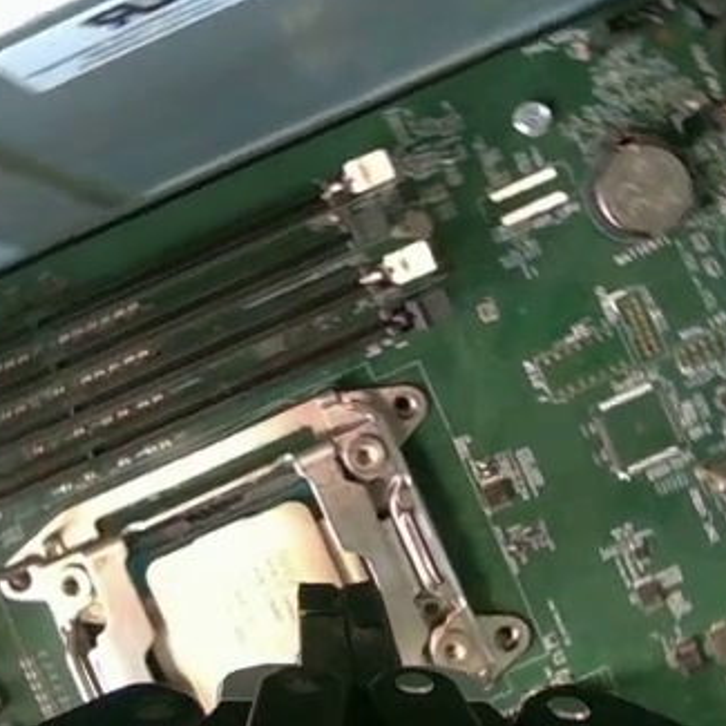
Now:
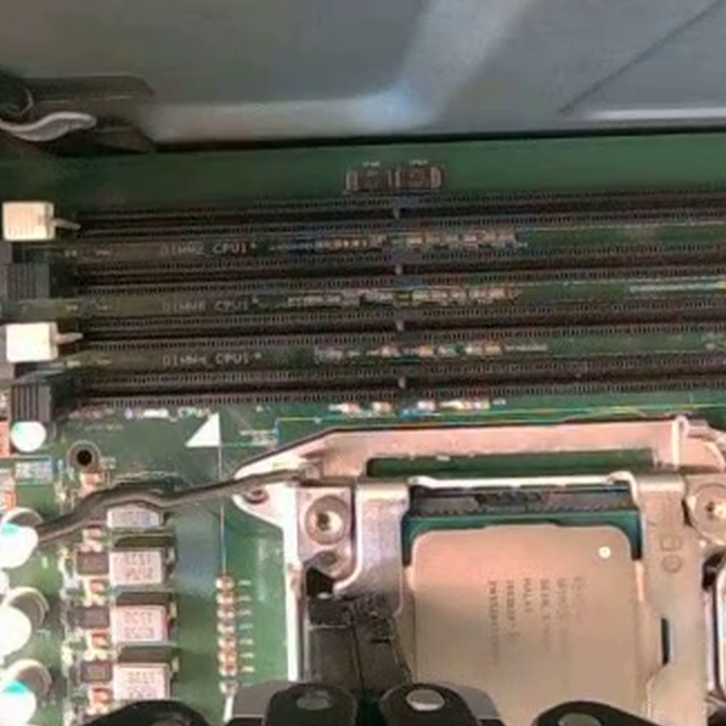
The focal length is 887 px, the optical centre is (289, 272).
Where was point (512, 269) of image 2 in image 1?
[143, 331]
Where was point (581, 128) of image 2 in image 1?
[162, 198]
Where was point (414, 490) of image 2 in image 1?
[129, 537]
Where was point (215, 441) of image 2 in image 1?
out of view
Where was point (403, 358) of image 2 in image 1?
[92, 432]
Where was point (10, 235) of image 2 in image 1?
out of view
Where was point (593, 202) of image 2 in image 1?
[187, 254]
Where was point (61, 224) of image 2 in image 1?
out of view
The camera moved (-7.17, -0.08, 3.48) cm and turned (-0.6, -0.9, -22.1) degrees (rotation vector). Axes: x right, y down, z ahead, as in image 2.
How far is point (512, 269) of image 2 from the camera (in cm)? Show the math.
Same point in image 1: (143, 331)
Lens distortion: small
Corrected for the turn = (143, 331) rotated by (0.6, 0.9, 22.1) degrees = (147, 265)
Disparity in x = 147 − 512 = -365 px
Pixels from centre = 147 − 289 = -142 px
Depth = (focal length × move right − pixels from centre × move ahead) / disparity = (887 × (-7.17) − (-142) × 3.48) / (-365) = (-6359.79 − (-494.16)) / (-365) = -5865.63 / (-365) = 16.1 cm
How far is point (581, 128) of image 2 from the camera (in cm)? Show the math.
Same point in image 1: (162, 198)
Lens distortion: small
Corrected for the turn = (162, 198) rotated by (0.6, 0.9, 22.1) degrees = (215, 149)
Disparity in x = 215 − 581 = -366 px
Pixels from centre = 215 − 289 = -74 px
Depth = (focal length × move right − pixels from centre × move ahead) / disparity = (887 × (-7.17) − (-74) × 3.48) / (-366) = (-6359.79 − (-257.52)) / (-366) = -6102.27 / (-366) = 16.7 cm
